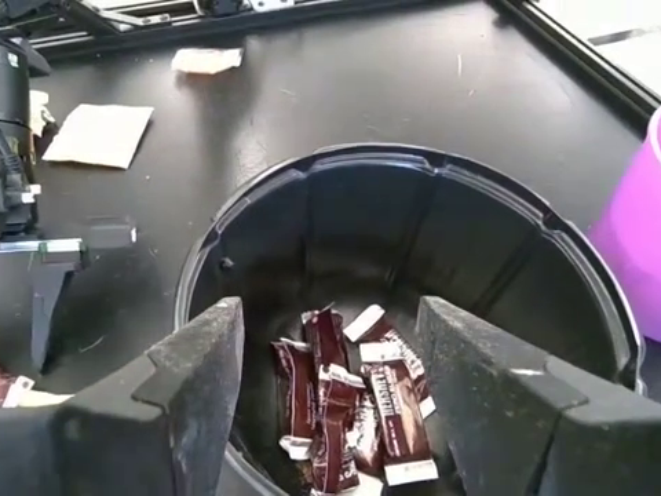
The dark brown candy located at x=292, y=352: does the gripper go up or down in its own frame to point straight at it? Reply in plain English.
To aim directly at the dark brown candy located at x=292, y=352, the end effector must shift, in its own frame, down.
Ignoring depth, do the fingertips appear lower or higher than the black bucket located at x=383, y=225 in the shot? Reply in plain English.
The fingertips are lower in the shot.
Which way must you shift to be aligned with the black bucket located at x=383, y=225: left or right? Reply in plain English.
To reach the black bucket, the hand has to go right.
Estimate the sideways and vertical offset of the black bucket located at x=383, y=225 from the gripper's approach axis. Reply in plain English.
To line the gripper up with the black bucket located at x=383, y=225 in its own frame, it should move 1.8 inches right and 1.0 inches down.
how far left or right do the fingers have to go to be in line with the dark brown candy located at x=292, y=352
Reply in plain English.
The left/right displacement of the dark brown candy located at x=292, y=352 relative to the tool tip is 0.3 inches left.
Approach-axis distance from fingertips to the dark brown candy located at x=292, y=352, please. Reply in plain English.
Moving straight along its axis, the tool tip reaches the level of the dark brown candy located at x=292, y=352 after 5.8 inches.
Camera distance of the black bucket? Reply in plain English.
From where the picture was taken, the black bucket is about 10.4 inches away.
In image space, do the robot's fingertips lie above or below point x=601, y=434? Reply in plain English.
In the 2D image, the robot's fingertips are above point x=601, y=434.
